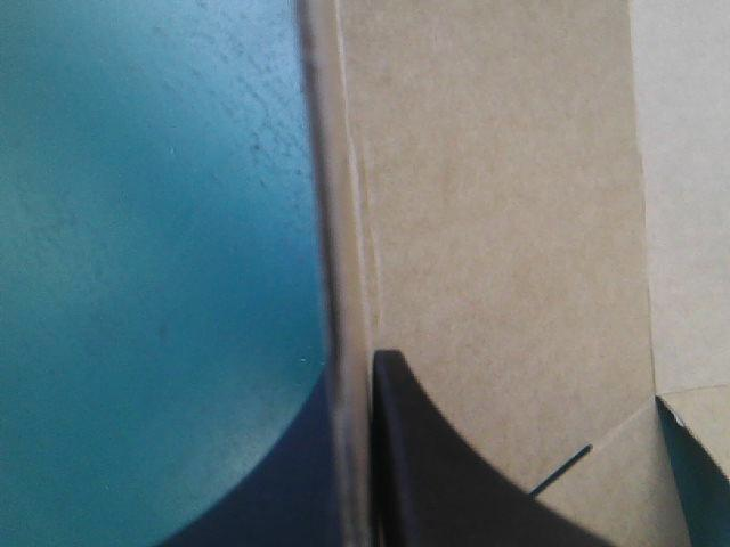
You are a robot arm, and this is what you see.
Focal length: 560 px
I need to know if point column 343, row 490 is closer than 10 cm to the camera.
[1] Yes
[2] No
1
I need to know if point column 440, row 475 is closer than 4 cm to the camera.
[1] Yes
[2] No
2
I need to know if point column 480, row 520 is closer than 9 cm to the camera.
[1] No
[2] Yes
2
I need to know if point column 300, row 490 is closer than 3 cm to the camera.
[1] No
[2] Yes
1
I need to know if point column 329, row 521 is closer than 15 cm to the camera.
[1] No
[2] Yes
2
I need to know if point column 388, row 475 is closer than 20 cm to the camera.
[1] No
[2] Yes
2
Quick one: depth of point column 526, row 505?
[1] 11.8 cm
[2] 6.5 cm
2
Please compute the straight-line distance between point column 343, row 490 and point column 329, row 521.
0.9 cm
